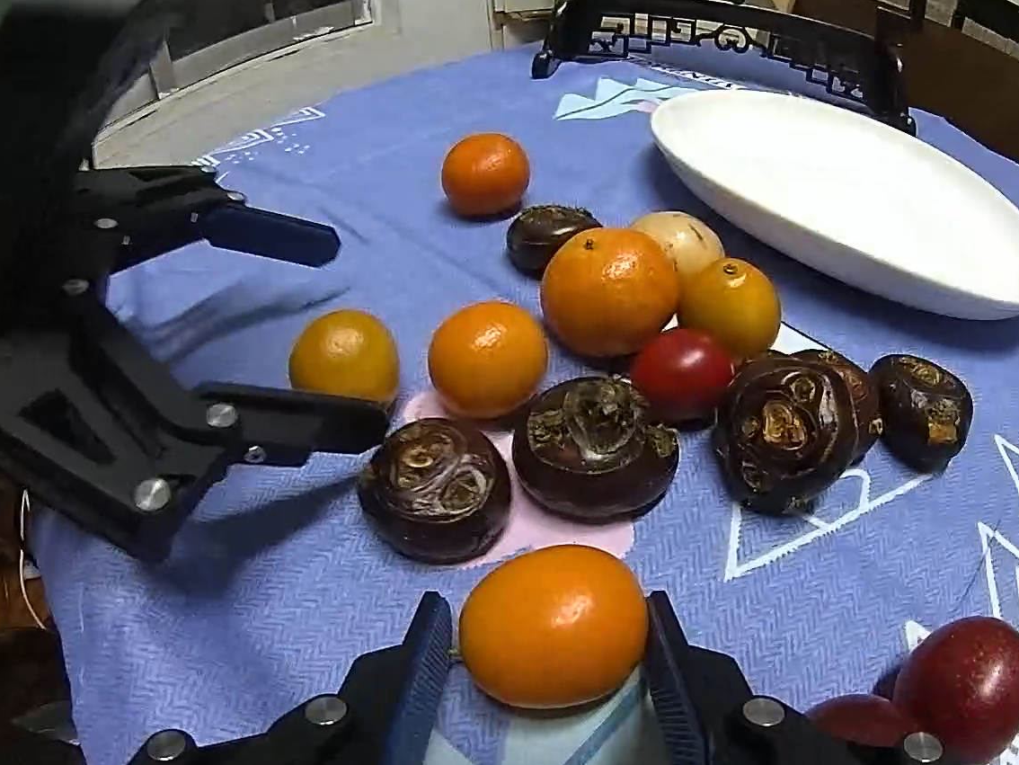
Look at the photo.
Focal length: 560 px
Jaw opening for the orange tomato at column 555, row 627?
Roughly 3.9cm
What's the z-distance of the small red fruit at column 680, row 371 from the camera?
Roughly 15.7cm
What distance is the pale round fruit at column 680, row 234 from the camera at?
Roughly 18.9cm
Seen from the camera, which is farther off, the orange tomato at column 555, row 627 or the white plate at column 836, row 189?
The white plate
